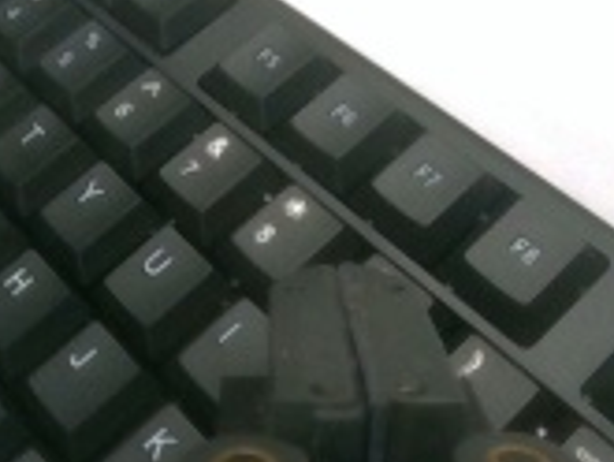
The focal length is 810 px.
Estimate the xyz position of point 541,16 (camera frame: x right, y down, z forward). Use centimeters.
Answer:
(4.9, -4.5, 17.5)

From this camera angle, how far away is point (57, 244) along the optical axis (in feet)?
0.44

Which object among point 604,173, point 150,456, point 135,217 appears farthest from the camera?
point 604,173

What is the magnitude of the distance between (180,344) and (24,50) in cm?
7.2

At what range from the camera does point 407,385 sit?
74 mm

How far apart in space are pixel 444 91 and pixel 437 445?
107 millimetres

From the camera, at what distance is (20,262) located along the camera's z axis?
0.429ft

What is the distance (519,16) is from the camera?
0.18 meters

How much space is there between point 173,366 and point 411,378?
54 mm

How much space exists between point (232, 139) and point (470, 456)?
82 mm

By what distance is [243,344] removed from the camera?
0.387 ft

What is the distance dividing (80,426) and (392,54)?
4.02 inches

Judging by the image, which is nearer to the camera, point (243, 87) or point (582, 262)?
point (582, 262)

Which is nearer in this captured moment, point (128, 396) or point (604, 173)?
point (128, 396)

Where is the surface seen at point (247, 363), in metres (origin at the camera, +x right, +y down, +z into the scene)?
(-0.009, 0.019, 0.114)

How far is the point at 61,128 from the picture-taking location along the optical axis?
0.14 m

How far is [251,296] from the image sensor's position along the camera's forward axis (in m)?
0.13

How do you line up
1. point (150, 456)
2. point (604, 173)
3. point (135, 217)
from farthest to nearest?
point (604, 173) → point (135, 217) → point (150, 456)

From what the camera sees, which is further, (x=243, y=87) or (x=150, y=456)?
(x=243, y=87)

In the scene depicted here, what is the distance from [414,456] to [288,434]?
0.038ft

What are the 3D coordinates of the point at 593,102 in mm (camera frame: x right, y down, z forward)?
(56, -25, 163)

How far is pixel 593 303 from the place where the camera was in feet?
0.39

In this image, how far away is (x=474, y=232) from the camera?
126 mm
